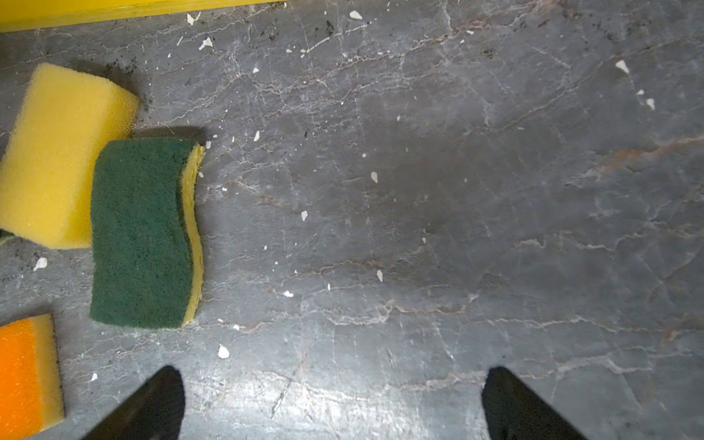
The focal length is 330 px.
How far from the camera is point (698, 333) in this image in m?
0.181

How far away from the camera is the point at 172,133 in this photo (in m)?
0.227

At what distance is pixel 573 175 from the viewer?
192 mm

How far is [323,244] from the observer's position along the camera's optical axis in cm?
20.8

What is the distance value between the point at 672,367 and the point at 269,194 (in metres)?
0.235

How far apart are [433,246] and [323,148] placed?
90mm

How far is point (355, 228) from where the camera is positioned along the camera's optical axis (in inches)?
8.11

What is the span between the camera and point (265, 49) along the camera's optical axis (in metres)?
0.220

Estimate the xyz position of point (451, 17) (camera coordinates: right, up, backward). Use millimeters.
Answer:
(63, 122, -205)

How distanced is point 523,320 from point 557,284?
27 millimetres

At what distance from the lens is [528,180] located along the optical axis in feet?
0.638

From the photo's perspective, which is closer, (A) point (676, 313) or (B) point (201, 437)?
(A) point (676, 313)

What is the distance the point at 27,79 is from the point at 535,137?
1.266ft

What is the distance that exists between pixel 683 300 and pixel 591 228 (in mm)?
52

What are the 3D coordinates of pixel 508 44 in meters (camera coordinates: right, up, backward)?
(0.095, 0.102, -0.200)

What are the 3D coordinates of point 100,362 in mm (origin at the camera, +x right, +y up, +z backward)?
(-175, -92, -225)

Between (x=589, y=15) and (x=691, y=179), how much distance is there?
0.101 metres

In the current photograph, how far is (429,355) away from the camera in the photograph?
19.7 centimetres

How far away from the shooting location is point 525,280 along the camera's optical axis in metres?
0.192

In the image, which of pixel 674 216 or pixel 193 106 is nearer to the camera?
pixel 674 216
